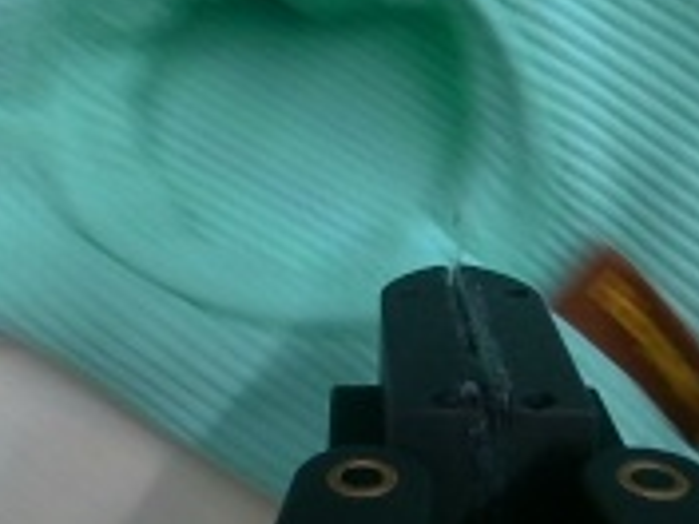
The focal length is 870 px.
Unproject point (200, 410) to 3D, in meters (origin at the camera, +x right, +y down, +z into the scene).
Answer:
(-0.022, 0.022, 0.127)

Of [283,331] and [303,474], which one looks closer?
[303,474]

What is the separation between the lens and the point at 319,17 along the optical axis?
0.476ft

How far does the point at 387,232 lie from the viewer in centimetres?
12.5

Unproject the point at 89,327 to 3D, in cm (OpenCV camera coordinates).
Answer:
(-3.9, 1.0, 13.1)

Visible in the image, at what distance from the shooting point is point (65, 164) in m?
0.141

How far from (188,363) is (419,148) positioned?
0.048 metres

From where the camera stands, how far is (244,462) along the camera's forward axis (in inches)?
4.91

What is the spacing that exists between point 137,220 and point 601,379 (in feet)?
0.247

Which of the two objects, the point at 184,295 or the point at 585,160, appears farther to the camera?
the point at 184,295

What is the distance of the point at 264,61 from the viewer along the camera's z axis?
0.477ft

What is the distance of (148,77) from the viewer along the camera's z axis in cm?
14.6

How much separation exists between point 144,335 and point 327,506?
2.77 inches

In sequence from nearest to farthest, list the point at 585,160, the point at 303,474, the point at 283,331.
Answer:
the point at 303,474, the point at 585,160, the point at 283,331

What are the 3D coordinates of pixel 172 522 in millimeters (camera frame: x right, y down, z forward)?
(-25, 37, 122)

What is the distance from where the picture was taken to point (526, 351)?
0.084 meters

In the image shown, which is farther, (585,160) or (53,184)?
(53,184)

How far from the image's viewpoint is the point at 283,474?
0.406ft

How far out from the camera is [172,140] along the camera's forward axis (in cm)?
14.3

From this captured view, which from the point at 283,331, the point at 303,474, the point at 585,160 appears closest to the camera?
the point at 303,474

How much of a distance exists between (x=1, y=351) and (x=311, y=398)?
0.154ft

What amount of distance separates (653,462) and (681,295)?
0.201ft
